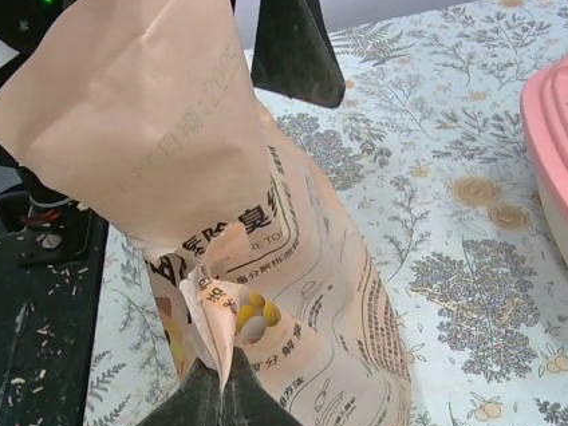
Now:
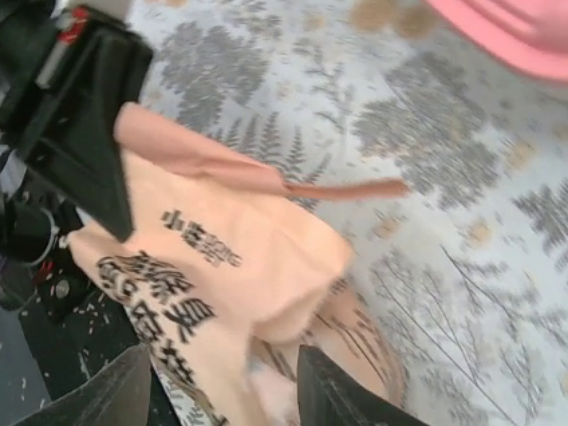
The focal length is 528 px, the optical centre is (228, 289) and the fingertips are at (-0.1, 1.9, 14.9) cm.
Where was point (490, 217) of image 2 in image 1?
[508, 402]
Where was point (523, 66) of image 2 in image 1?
out of view
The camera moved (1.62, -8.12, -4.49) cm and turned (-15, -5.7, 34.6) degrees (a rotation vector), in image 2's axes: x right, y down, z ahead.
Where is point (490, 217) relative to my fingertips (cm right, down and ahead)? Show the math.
Same point in image 1: (508, 402)
Lens distortion: small
With the camera's turn undone = (508, 402) rotated by (15, 5.7, -34.6) degrees = (558, 63)
Shift in y = 63 − 217 = -154 px
Pixels from centre = 63 − 289 = -226 px
Depth = (focal length × move down − pixels from centre × move ahead) / shift = (528 × (-8.12) − (-226) × (-4.49)) / (-154) = (-4287.36 − 1014.74) / (-154) = -5302.1 / (-154) = 34.4 cm
Right of the camera ≈ 17.3 cm
Down from the camera ≈ -4.7 cm
Offset = (right, down, depth) − fingertips = (17.3, -4.7, 34.4) − (-0.1, 1.9, 14.9) = (17.4, -6.6, 19.5) cm
Between the fingers? no
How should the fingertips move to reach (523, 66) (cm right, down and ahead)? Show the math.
Same point in image 1: out of view, so can't triangulate
Depth ≈ 27.5 cm
Right of the camera ≈ 15.6 cm
Down from the camera ≈ -11.8 cm
Offset = (right, down, depth) − fingertips = (15.6, -11.8, 27.5) − (-0.1, 1.9, 14.9) = (15.7, -13.7, 12.6) cm
Between the fingers? no
